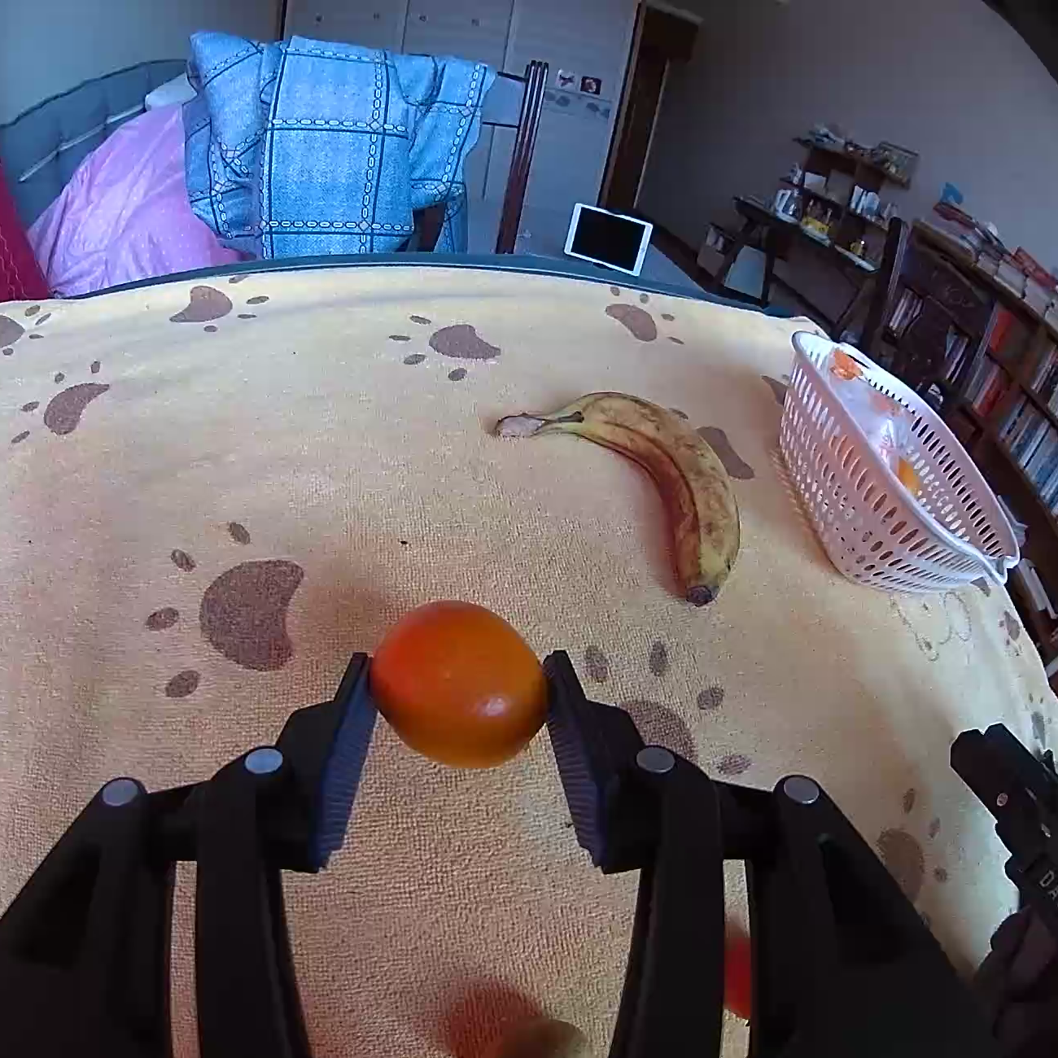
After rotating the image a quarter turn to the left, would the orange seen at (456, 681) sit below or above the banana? below
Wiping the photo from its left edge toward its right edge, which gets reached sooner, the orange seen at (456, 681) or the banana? the orange
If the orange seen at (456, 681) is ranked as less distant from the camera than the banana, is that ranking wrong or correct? correct
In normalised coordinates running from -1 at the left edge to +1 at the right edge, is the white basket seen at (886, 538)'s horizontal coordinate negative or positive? positive
